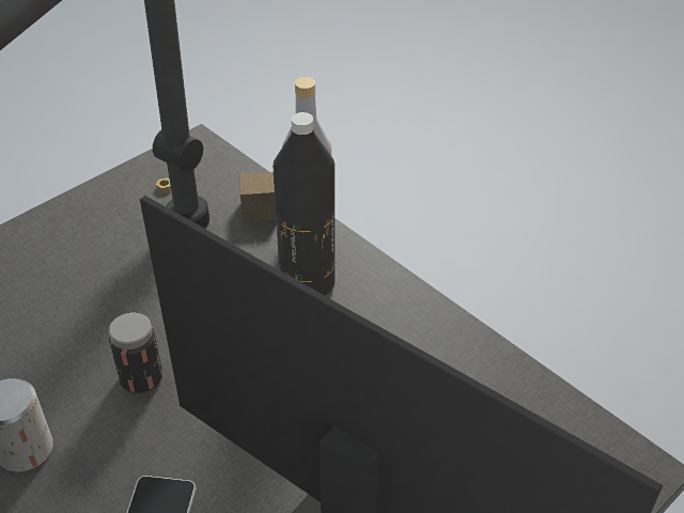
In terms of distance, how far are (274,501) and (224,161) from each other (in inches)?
28.10

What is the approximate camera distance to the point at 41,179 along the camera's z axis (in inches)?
108.30

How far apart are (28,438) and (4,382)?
0.08 meters

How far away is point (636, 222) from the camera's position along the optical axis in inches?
103.00

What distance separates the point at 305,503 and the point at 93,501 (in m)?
0.27

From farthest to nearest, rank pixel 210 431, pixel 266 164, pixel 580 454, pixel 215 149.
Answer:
pixel 266 164 → pixel 215 149 → pixel 210 431 → pixel 580 454

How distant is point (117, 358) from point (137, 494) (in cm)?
18.7

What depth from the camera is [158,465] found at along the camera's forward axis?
121.8cm

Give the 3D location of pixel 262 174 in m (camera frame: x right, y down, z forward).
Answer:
(-0.135, -0.138, 1.561)

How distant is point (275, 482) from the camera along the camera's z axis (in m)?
1.20

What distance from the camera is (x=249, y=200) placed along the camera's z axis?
1533 millimetres

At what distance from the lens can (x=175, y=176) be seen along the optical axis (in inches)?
58.00

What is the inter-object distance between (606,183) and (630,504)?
84.77 inches

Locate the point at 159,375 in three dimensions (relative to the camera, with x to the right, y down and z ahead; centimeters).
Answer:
(-25.8, 16.9, 130.5)

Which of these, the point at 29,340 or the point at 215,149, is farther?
the point at 215,149

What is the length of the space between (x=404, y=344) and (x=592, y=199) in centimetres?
204.2

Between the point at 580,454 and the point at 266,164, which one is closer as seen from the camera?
the point at 580,454

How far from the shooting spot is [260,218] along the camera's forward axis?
1.56 m

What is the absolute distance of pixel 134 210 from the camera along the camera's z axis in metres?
1.59

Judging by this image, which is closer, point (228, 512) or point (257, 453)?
point (257, 453)

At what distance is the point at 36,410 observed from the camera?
1.17m

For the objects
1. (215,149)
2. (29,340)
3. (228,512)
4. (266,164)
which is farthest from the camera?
(266,164)

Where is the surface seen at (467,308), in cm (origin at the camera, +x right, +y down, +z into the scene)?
(32.3, 13.3, 237.5)
